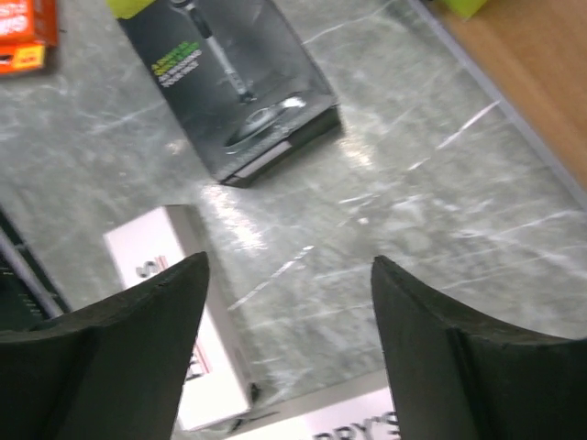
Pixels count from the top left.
To slide the orange pack toward the centre of the photo, which side of it should I push, right or left?
left
To protect a centred gripper from the white box @ <153, 242>, on which side should a bumper pad go, right or left?
left
